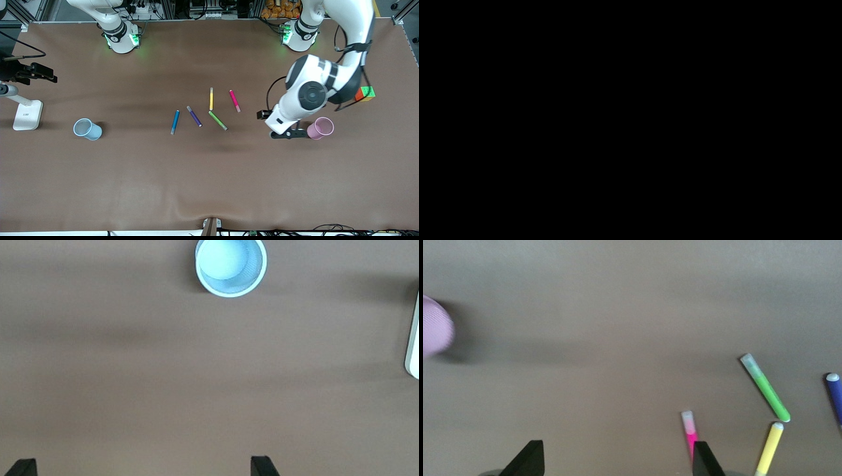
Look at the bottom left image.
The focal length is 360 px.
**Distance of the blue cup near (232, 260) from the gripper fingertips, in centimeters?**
43.0 centimetres

